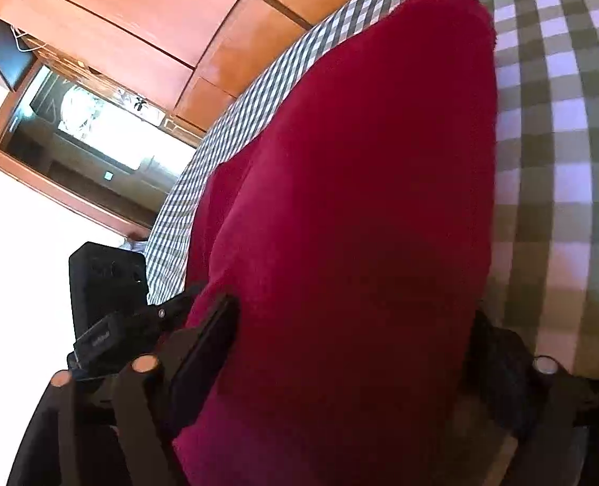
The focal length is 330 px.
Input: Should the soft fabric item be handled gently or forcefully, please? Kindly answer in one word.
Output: Gently
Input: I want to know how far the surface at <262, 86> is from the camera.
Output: The camera is 21 inches from the surface at <262, 86>.
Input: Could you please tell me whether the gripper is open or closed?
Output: The gripper is open.
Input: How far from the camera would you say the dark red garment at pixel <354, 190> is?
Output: Roughly 4 inches.
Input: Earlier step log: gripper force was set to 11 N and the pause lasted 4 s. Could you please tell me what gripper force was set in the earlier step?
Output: 11 N
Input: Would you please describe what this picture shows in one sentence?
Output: A dark red piece of fabric lies across a checkered cloth between the dark fingers of a gripper, with wooden panels in the background.
